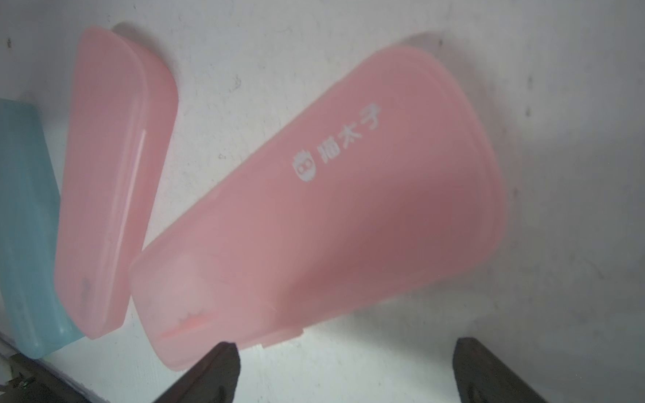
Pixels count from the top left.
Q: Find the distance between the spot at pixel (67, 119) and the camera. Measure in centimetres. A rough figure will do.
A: In camera coordinates, the spot at pixel (67, 119) has a depth of 20 centimeters.
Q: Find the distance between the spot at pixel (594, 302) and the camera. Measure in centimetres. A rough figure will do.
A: In camera coordinates, the spot at pixel (594, 302) has a depth of 8 centimeters.
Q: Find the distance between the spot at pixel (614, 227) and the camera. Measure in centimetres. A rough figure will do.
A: In camera coordinates, the spot at pixel (614, 227) has a depth of 7 centimeters.
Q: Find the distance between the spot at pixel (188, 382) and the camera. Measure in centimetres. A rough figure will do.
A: In camera coordinates, the spot at pixel (188, 382) has a depth of 7 centimeters.
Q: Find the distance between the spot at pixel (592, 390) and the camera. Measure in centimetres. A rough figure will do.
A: In camera coordinates, the spot at pixel (592, 390) has a depth of 8 centimeters.
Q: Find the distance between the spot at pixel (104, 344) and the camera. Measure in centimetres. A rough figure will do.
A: In camera coordinates, the spot at pixel (104, 344) has a depth of 21 centimeters.
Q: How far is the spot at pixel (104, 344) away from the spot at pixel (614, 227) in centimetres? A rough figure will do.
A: The distance separating the spot at pixel (104, 344) and the spot at pixel (614, 227) is roughly 33 centimeters.
